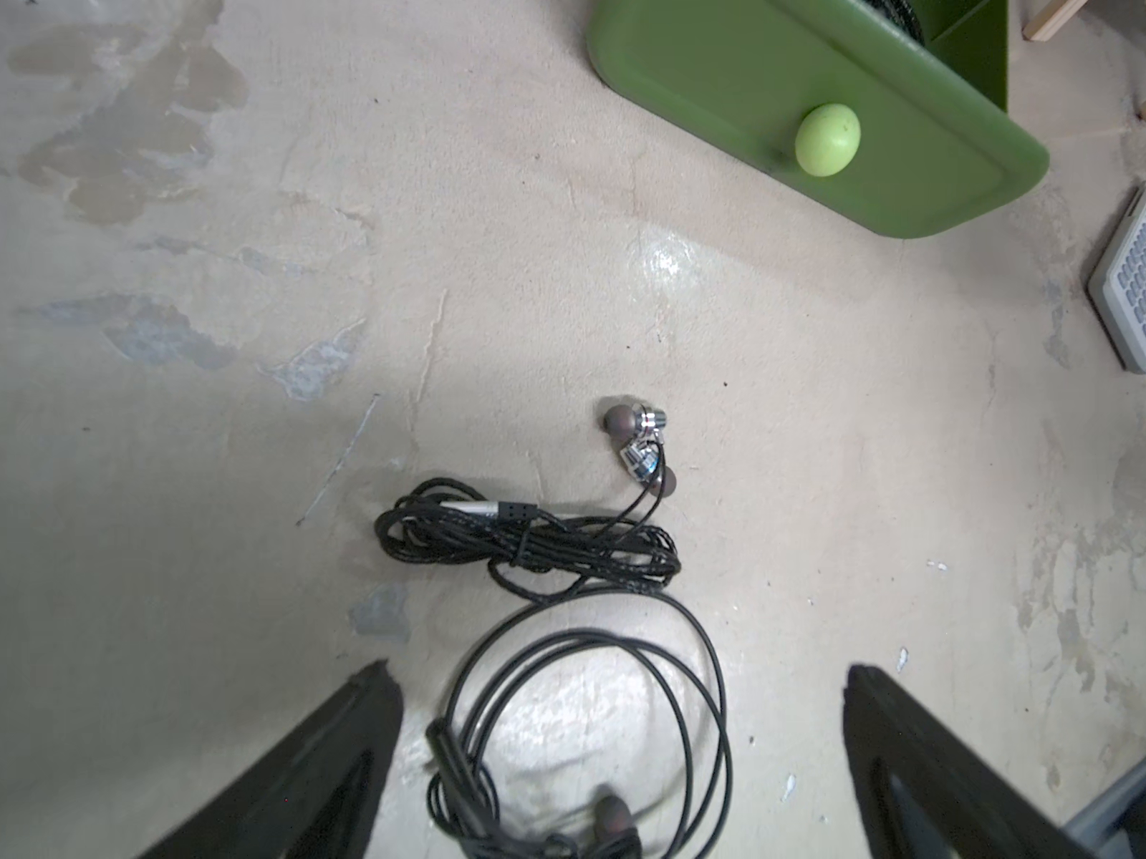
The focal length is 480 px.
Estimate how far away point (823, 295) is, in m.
0.231
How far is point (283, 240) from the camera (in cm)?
14.0
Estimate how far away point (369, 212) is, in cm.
15.1
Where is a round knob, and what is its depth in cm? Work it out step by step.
Location: (828, 135)
Opposite edges: (798, 130), (856, 149)
Size in pixels = √((856 − 798)² + (149 − 130)²) = 61 px
True size ≈ 2.3 cm
Distance from the camera = focal length × true size / size in pixels = 480 × 2.3 / 61 = 18.1 cm
